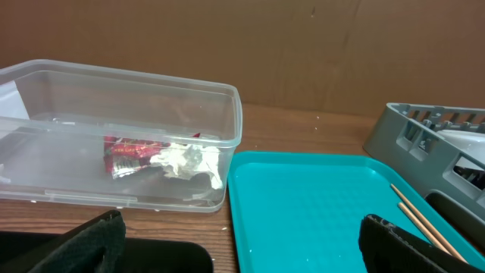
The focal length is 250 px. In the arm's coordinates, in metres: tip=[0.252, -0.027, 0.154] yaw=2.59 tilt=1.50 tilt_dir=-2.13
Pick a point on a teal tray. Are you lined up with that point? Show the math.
Teal tray: pixel (304, 212)
Spot straight below the gripper: below the picture
Error right in the picture: about 0.112 m
Error up in the picture: about 0.172 m
Picture right, in the arm's axes = (cos(yaw), sin(yaw)) = (cos(2.59), sin(2.59)) = (-0.852, 0.524)
Picture up, in the arm's axes = (-sin(yaw), cos(yaw)) = (-0.524, -0.852)
Move = error right * picture right + error up * picture up = 0.112 * (-0.852, 0.524) + 0.172 * (-0.524, -0.852) = (-0.186, -0.088) m
New position = tip + move = (0.252, -0.027) + (-0.186, -0.088) = (0.066, -0.115) m
Distance to move = sqrt((-0.186)^2 + (-0.088)^2) = 0.206 m
Lined up (within 0.02 m)? 0.206 >= 0.02, so no
